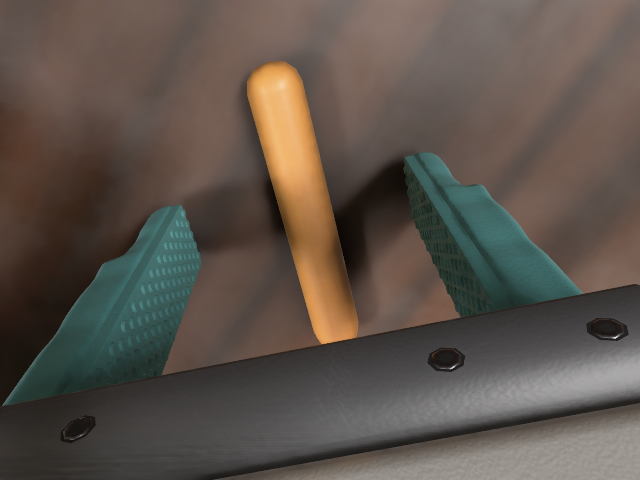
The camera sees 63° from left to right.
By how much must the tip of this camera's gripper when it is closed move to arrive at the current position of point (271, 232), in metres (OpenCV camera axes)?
(-0.011, 0.007, 0.013)

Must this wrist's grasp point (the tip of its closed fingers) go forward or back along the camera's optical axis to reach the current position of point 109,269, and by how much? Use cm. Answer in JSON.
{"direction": "back", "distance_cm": 4.2}

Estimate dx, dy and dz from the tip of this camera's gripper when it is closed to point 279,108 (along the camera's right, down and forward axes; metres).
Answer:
(-0.005, -0.030, -0.025)

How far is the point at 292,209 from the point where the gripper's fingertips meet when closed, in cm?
1.0

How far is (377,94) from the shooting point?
0.580ft

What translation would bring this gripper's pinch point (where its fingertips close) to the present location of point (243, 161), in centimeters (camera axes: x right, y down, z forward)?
(-2.0, -1.8, 0.0)

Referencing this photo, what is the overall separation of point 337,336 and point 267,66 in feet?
0.328

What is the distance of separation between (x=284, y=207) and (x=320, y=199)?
0.013 metres

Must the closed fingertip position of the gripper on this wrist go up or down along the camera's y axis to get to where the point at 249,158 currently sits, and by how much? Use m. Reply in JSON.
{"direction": "up", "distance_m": 0.019}

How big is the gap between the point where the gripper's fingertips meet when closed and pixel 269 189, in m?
0.015

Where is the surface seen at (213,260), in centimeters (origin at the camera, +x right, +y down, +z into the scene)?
(-4.1, 0.8, 20.2)

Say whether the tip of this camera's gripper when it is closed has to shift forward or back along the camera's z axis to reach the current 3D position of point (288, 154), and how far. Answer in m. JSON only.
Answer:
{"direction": "back", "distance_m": 0.019}

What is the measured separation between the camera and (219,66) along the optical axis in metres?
0.171

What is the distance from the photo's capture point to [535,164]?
190mm

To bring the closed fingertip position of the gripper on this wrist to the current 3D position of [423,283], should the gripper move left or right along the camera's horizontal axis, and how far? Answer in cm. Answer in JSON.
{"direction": "right", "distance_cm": 4.9}

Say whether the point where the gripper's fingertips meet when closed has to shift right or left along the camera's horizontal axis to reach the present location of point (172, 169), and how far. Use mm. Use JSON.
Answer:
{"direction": "left", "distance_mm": 45}

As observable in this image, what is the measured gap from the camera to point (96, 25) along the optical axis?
0.540 ft

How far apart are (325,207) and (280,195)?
1.6cm

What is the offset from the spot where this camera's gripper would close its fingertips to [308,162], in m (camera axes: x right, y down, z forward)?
(0.004, -0.015, -0.016)

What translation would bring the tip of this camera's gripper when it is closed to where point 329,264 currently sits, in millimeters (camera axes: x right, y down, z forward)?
(11, 19, 0)
